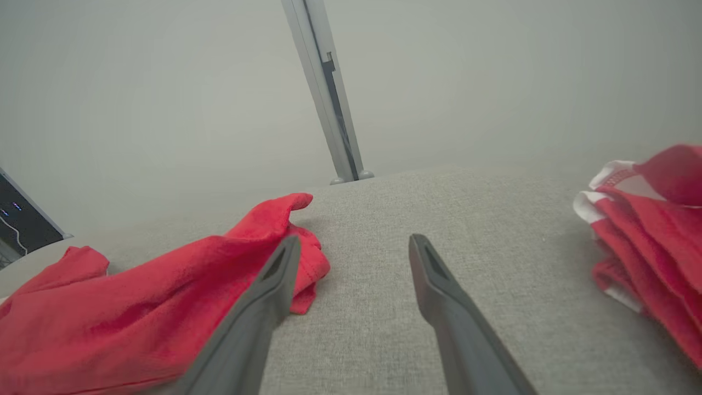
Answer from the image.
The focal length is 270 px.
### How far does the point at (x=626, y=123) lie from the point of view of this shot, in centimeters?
53.4cm

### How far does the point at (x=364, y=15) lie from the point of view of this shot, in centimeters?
48.8cm

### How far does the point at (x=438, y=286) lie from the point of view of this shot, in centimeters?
8.1cm

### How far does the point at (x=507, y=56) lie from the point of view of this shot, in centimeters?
49.8cm

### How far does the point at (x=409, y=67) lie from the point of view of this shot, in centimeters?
52.9cm

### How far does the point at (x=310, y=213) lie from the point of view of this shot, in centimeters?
31.1cm

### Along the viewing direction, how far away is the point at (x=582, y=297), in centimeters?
15.3cm

